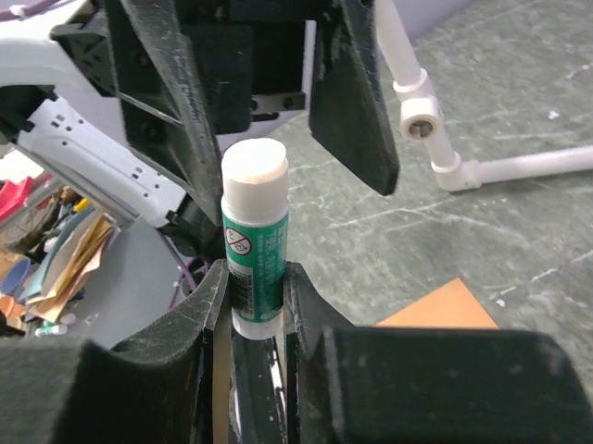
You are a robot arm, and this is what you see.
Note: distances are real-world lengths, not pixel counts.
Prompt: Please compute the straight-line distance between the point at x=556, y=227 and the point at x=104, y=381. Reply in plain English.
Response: Taking depth into account, the point at x=556, y=227 and the point at x=104, y=381 are 48.7 centimeters apart.

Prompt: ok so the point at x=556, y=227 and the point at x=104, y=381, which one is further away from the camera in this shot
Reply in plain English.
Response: Between the point at x=556, y=227 and the point at x=104, y=381, the more distant from the lens is the point at x=556, y=227.

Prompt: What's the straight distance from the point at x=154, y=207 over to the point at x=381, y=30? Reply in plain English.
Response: The segment joining the point at x=154, y=207 and the point at x=381, y=30 has a length of 33.7 centimeters.

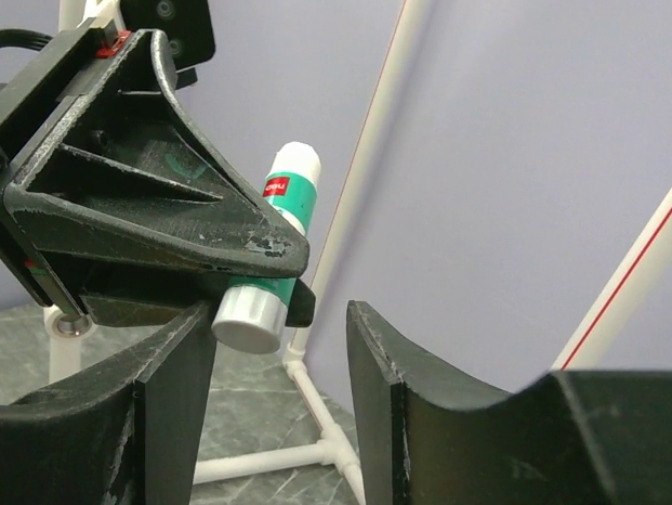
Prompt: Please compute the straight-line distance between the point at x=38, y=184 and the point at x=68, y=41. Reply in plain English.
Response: Taking depth into account, the point at x=38, y=184 and the point at x=68, y=41 are 6.9 centimeters apart.

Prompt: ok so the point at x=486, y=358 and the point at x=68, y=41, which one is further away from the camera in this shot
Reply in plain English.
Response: Between the point at x=486, y=358 and the point at x=68, y=41, the more distant from the lens is the point at x=486, y=358.

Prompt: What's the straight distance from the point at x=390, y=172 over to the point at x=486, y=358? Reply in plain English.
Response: The segment joining the point at x=390, y=172 and the point at x=486, y=358 has a length of 28.7 centimeters.

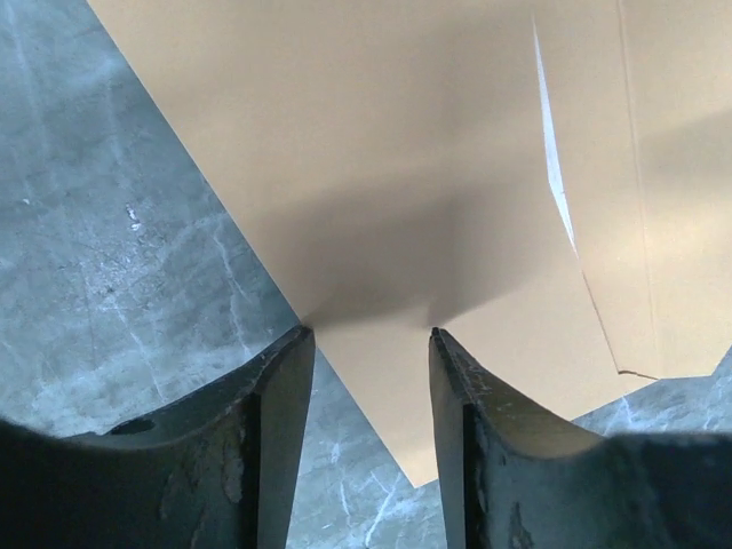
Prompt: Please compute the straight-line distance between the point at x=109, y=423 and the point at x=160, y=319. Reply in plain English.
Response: Taking depth into account, the point at x=109, y=423 and the point at x=160, y=319 are 4.5 centimeters apart.

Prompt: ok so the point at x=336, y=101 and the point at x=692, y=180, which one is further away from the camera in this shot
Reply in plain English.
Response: Between the point at x=336, y=101 and the point at x=692, y=180, the more distant from the lens is the point at x=692, y=180.

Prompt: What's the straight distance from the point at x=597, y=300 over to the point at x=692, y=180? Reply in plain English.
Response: The segment joining the point at x=597, y=300 and the point at x=692, y=180 has a length of 4.7 centimeters.

